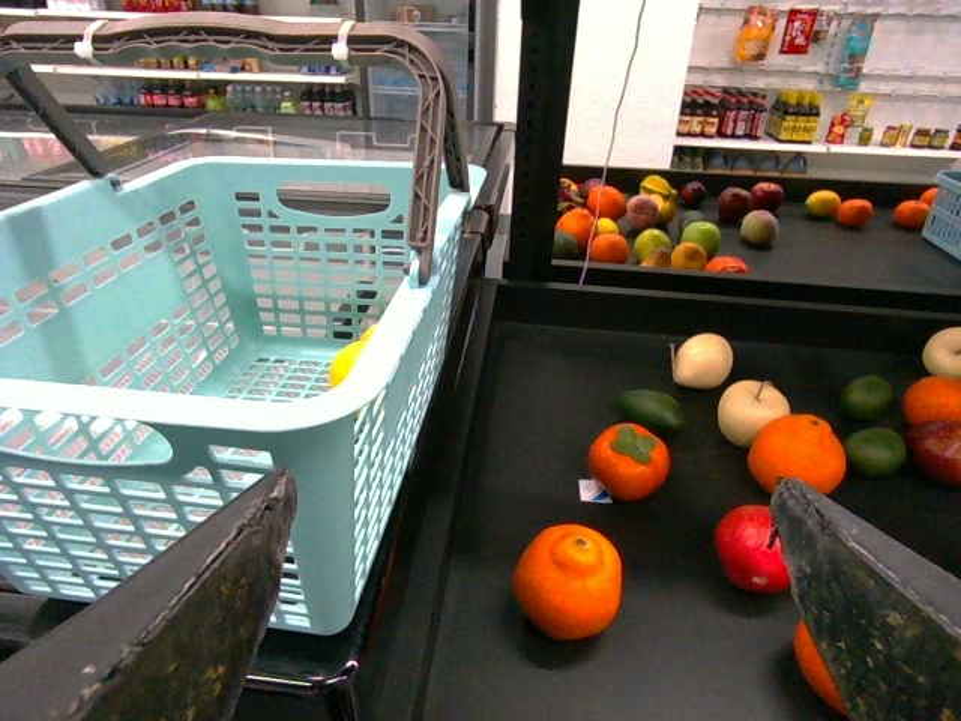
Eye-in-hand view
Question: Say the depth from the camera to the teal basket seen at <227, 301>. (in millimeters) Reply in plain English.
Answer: From the viewpoint of this photo, the teal basket seen at <227, 301> is 573 millimeters away.

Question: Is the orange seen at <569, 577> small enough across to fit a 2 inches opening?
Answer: nope

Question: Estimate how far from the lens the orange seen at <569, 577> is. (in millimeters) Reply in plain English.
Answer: Relative to the camera, the orange seen at <569, 577> sits at a depth of 482 millimeters.

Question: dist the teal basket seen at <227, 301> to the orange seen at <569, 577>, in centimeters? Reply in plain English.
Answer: The real-world distance between the teal basket seen at <227, 301> and the orange seen at <569, 577> is approximately 40.3 centimeters.

